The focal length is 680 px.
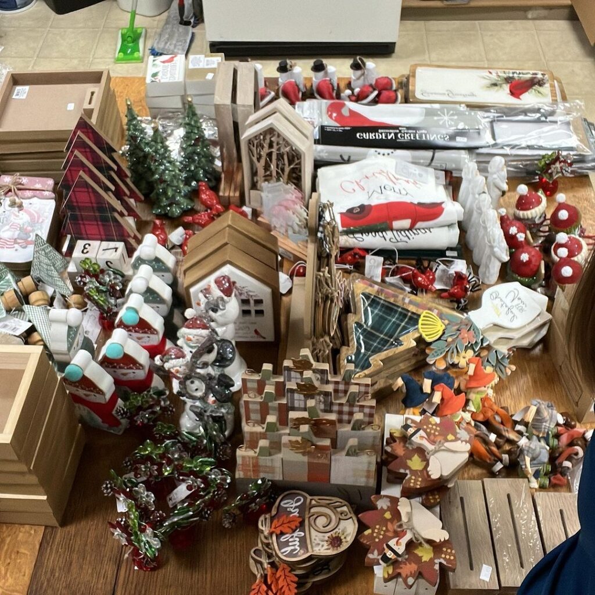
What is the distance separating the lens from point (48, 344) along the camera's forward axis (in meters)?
1.26

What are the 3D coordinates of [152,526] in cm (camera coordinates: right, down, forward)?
(-23, 37, 110)

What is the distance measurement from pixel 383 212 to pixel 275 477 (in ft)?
2.19

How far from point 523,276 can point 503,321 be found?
0.51 feet

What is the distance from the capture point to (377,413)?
1301 mm

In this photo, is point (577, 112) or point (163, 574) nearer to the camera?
point (163, 574)

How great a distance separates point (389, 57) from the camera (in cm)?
290

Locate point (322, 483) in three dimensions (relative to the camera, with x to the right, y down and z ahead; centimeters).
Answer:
(4, 31, 113)

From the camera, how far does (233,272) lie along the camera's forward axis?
1.28 m

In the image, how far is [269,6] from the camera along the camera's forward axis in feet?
8.73

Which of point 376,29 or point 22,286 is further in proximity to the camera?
point 376,29

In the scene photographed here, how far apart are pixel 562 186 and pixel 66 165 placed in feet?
3.85

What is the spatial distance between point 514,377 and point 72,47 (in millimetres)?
2488

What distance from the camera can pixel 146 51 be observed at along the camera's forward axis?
2926 millimetres

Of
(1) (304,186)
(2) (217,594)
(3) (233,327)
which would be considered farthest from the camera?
(1) (304,186)

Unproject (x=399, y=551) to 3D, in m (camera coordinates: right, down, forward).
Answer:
(0.15, 0.38, 1.02)

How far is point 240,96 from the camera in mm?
1564

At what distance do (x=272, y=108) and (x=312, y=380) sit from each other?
70cm

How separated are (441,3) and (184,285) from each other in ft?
7.53

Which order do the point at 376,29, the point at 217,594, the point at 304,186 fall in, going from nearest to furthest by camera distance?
the point at 217,594
the point at 304,186
the point at 376,29

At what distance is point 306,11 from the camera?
2.67 meters

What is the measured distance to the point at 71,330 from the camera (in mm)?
1240

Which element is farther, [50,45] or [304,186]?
[50,45]
